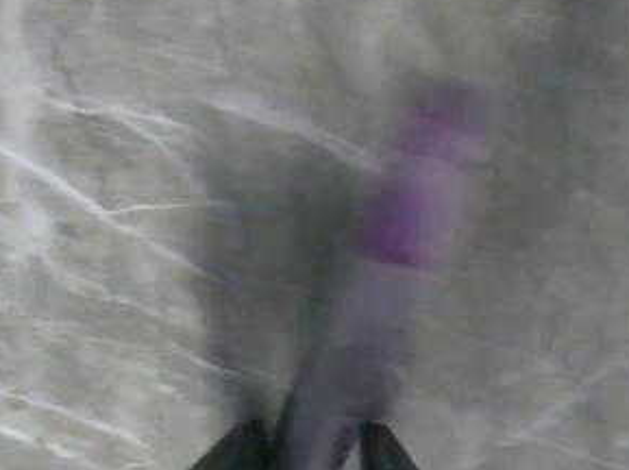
Input: What distance separates the spot at 321,294 from the camera? Give it in inches. Round it. Write numbers in words.
Output: Five inches
Input: Calculate the distance from the spot at 612,205 to the spot at 257,44. Give it in inches. Round it. Write numbers in words.
Output: Two inches
Input: Camera distance of the spot at 612,205? Give it in inches. Round it. Write numbers in words.
Output: Five inches
Input: depth of the spot at 220,334
Give it in inches. Round it. Write numbers in words.
Output: Five inches
Input: Estimate depth: the spot at 257,44. Give it in inches. Round it. Write numbers in words.
Output: Five inches
Input: What is the Euclidean distance between the spot at 144,249 and the spot at 321,294? Give it in inches. Round it. Write numbers in words.
Output: One inch
